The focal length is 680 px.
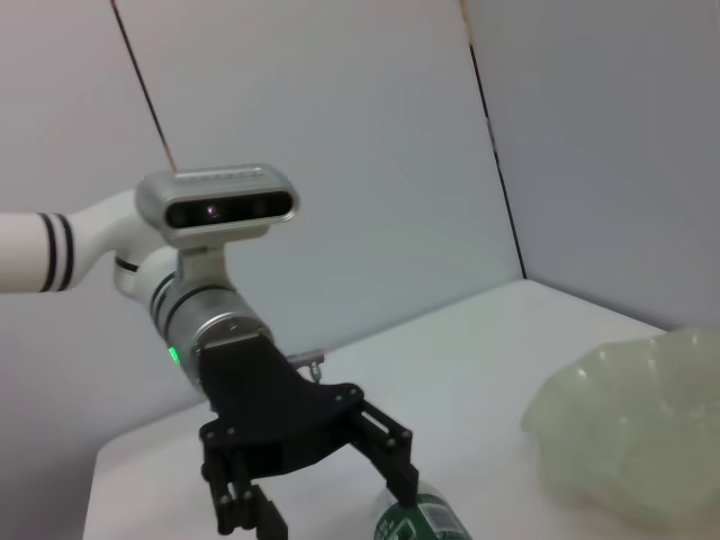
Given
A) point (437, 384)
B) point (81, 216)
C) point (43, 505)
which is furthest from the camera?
point (43, 505)

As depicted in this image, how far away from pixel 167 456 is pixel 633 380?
0.489 metres

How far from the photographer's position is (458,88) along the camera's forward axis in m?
0.871

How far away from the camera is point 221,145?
80.5cm

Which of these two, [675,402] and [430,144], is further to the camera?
[430,144]

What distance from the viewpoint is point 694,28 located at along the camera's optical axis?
535mm

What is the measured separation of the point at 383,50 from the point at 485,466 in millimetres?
513

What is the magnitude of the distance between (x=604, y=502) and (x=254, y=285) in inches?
19.99

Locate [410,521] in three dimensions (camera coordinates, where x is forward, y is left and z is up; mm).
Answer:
(428, -27, -156)

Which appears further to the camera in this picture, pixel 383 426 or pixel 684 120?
pixel 684 120

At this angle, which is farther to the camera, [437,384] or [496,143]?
[496,143]

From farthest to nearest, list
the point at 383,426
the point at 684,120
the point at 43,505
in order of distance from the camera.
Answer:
the point at 43,505 > the point at 684,120 > the point at 383,426

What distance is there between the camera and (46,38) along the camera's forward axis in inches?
28.66

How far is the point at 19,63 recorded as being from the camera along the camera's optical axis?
726 millimetres

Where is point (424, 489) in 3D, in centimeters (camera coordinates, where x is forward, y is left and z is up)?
(46.5, -3.9, -14.9)

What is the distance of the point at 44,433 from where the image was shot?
2.695 feet

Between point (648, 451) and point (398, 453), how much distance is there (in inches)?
10.73

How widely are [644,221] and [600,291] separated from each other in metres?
0.140

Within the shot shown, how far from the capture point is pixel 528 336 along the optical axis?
2.530 ft

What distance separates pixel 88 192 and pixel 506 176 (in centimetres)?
51.7

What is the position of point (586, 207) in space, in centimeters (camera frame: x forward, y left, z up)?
(75.8, -24.3, 7.1)

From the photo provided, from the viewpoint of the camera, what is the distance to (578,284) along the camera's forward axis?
833 millimetres

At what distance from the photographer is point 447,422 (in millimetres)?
645
